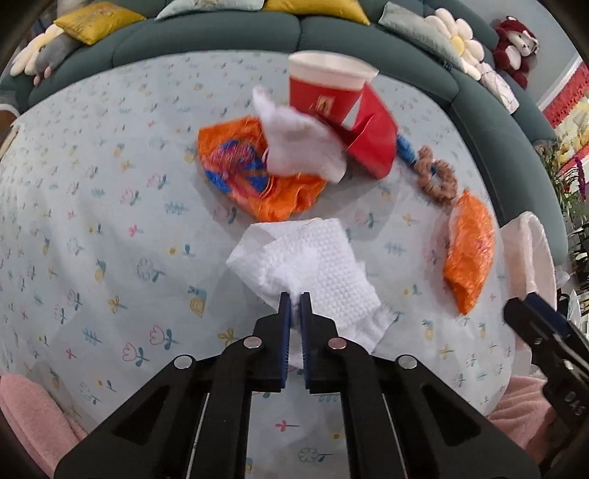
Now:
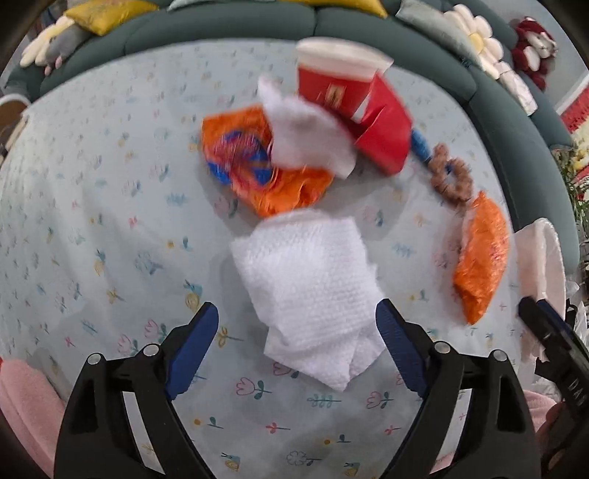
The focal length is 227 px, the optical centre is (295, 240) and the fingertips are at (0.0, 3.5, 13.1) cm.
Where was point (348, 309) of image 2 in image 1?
[344, 304]
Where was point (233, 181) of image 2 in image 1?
[232, 189]
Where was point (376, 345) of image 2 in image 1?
[371, 338]
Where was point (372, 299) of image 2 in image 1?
[364, 293]
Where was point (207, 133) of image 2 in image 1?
[204, 143]
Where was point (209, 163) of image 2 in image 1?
[207, 171]
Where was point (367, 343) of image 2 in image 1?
[363, 337]
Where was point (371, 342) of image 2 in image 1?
[366, 335]
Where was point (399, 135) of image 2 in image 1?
[386, 140]
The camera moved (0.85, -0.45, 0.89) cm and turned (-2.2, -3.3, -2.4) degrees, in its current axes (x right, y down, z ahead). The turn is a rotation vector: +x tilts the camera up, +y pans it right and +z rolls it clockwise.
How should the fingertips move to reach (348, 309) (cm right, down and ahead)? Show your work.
Same point in image 1: (344, 304)
Lens distortion: small
Corrected for the turn = (344, 304) rotated by (2.2, 3.3, 2.4) degrees = (355, 298)
Parallax in y = 298 - 309 = -11 px
Pixels from centre = 298 - 240 = 58 px
Depth = (focal length * move down - pixels from centre * move ahead) / parallax = (227 * (-0.45) - 58 * 0.89) / (-11) = (-102.15 - 51.62) / (-11) = -153.77 / (-11) = 14.0 cm
Right of the camera: about 3.4 cm
Down from the camera: about 4.5 cm
From the fingertips = (right, down, depth) - fingertips = (3.4, 4.5, 14.0) - (0.0, 3.5, 13.1) = (3.4, 1.0, 0.9) cm
Is that point where the fingertips would close? maybe
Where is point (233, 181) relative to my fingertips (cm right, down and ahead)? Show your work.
Same point in image 1: (232, 189)
Lens distortion: small
Corrected for the turn = (232, 189) rotated by (2.2, 3.3, 2.4) degrees = (248, 178)
Parallax in x = 248 - 233 = 15 px
Pixels from centre = 248 - 295 = -47 px
Depth = (focal length * move right - pixels from centre * move ahead) / parallax = (227 * 0.85 - (-47) * 0.89) / 15 = (192.95 - (-41.83)) / 15 = 234.78 / 15 = 15.7 cm
Right of the camera: about -4.5 cm
Down from the camera: about -4.3 cm
From the fingertips = (right, down, depth) - fingertips = (-4.5, -4.3, 15.7) - (0.0, 3.5, 13.1) = (-4.5, -7.8, 2.6) cm
Is that point where the fingertips would close? no
